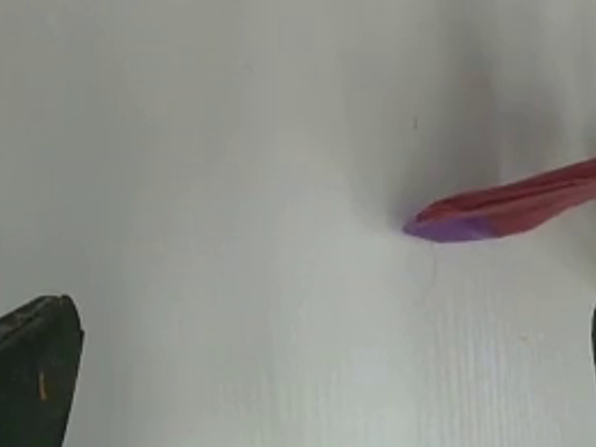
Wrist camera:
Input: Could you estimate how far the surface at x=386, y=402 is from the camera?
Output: In camera coordinates, the surface at x=386, y=402 has a depth of 17 inches.
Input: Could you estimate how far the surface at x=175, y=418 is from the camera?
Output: In camera coordinates, the surface at x=175, y=418 has a depth of 16 inches.
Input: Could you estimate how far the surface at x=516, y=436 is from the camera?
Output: In camera coordinates, the surface at x=516, y=436 has a depth of 17 inches.
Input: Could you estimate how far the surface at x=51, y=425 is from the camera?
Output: In camera coordinates, the surface at x=51, y=425 has a depth of 5 inches.
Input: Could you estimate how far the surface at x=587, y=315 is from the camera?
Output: In camera coordinates, the surface at x=587, y=315 has a depth of 18 inches.
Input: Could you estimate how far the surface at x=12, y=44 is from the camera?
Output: In camera coordinates, the surface at x=12, y=44 has a depth of 16 inches.
